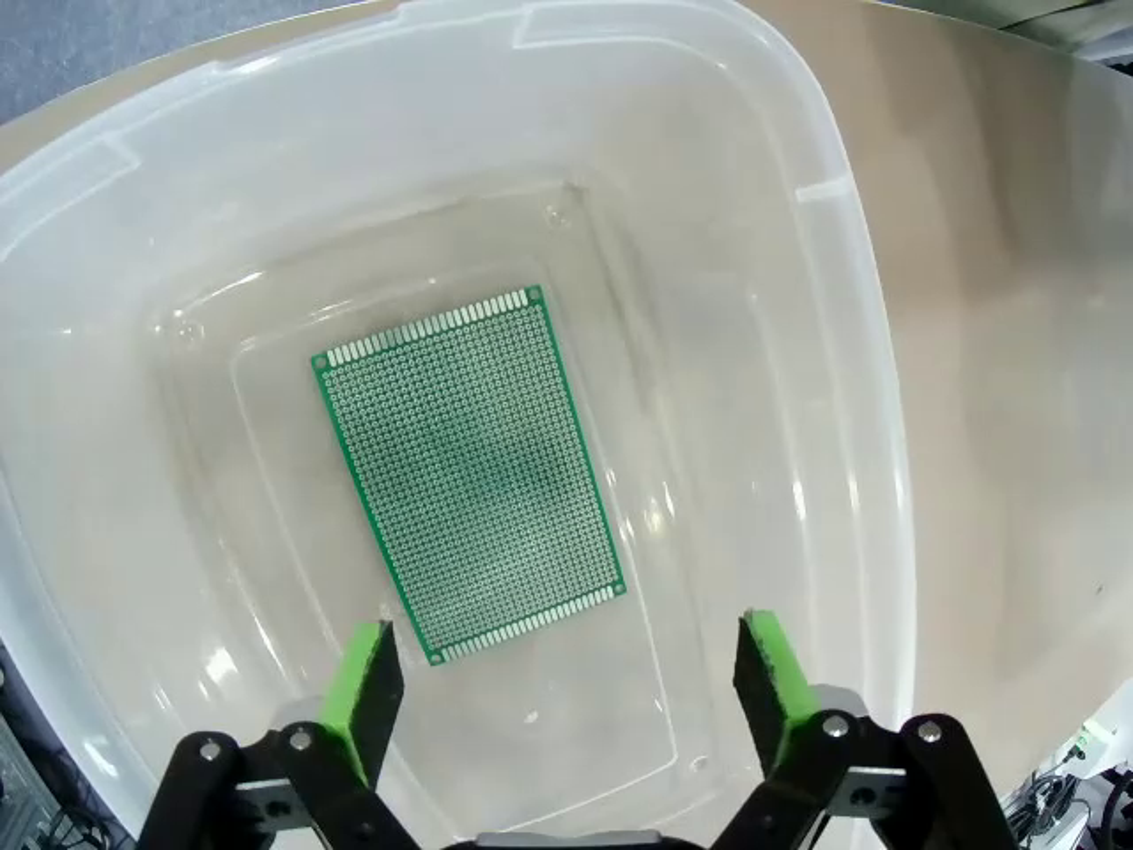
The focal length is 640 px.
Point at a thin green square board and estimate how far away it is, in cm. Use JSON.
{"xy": [450, 406], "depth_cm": 20.9}
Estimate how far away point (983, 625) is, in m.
0.325
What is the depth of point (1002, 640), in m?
0.338
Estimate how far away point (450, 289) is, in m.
0.203
